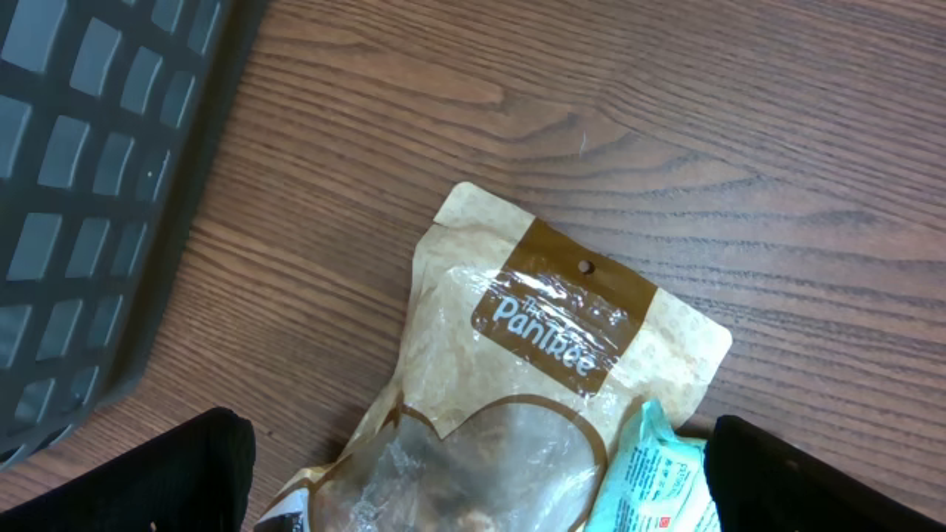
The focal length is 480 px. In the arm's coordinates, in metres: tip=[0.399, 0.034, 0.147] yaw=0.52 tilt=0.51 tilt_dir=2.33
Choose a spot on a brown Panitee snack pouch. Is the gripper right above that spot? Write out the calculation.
Brown Panitee snack pouch: at (550, 340)
Spot straight below the gripper: (508, 351)
Gap right in the image ≈ 0.019 m
Gap up in the image ≈ 0.005 m
Image right, in the arm's axes = (cos(yaw), sin(yaw)) = (cos(0.52), sin(0.52)) = (0.868, 0.497)
Image up, in the arm's axes = (-sin(yaw), cos(yaw)) = (-0.497, 0.868)
Move = gap right × image right + gap up × image up = 0.019 × (0.868, 0.497) + 0.005 × (-0.497, 0.868) = (0.014, 0.014) m
Goal = tip + move = (0.399, 0.034) + (0.014, 0.014) = (0.413, 0.048) m
Distance to move = √(0.014² + 0.014²) = 0.01980 m
Lined up (within 0.02 m)? 0.01980 < 0.02, so yes
